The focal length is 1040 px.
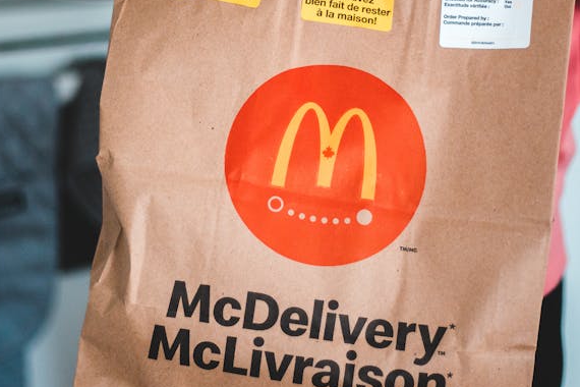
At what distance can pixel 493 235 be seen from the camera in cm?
69

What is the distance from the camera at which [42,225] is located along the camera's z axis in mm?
1198

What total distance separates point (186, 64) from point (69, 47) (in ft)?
1.93

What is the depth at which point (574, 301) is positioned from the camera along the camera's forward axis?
166cm

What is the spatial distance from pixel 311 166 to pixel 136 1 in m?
0.16

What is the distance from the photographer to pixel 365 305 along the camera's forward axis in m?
0.70

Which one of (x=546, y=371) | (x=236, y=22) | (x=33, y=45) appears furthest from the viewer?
(x=33, y=45)

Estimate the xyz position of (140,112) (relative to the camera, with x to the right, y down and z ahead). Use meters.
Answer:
(-0.10, -0.05, 0.67)

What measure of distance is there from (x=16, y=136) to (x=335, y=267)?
0.58 m

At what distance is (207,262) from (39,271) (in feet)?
1.88

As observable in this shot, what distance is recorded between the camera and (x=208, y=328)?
70 cm

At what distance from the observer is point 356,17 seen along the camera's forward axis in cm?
66

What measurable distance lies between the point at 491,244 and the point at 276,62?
185 millimetres

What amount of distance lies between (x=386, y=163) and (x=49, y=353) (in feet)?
2.42

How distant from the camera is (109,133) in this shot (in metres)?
0.68

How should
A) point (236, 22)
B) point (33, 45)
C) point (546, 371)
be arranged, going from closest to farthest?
point (236, 22), point (546, 371), point (33, 45)

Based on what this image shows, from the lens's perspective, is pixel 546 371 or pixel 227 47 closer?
pixel 227 47

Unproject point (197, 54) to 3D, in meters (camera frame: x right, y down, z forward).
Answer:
(-0.06, -0.09, 0.67)

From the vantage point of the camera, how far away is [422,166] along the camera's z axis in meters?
0.68

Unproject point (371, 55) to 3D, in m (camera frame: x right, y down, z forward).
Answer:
(0.05, -0.09, 0.67)

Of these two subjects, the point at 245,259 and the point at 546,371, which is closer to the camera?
the point at 245,259

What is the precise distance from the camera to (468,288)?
70 cm
